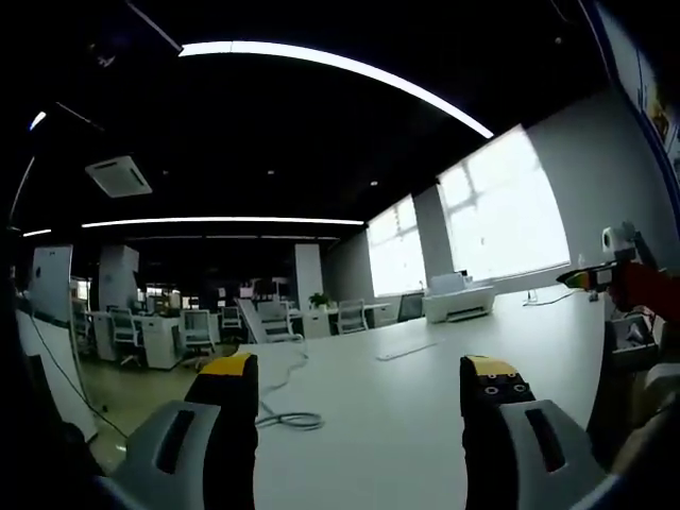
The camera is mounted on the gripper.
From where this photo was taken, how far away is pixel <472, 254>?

283.5 cm.

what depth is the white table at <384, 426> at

25.3 cm.

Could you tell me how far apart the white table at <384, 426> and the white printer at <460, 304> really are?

104.2 cm.

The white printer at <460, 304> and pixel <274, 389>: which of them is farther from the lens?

The white printer at <460, 304>.

